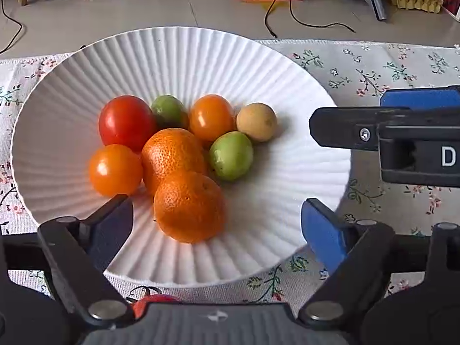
With the orange-yellow tomato @ column 114, row 167 as the reference, the white ribbed plate @ column 188, row 63 lies to the right in the picture.
Looking at the image, the orange @ column 188, row 200 is positioned relative to the white ribbed plate @ column 188, row 63 in this vertical direction: down.
the depth move for the orange-yellow tomato @ column 114, row 167 to reach the white ribbed plate @ column 188, row 63, relative to the camera, is farther
Left/right direction to push the orange-yellow tomato @ column 114, row 167 to the orange @ column 188, row 200: right.
Pushing the white ribbed plate @ column 188, row 63 to the orange @ column 188, row 200 moves it, in depth from the camera, closer
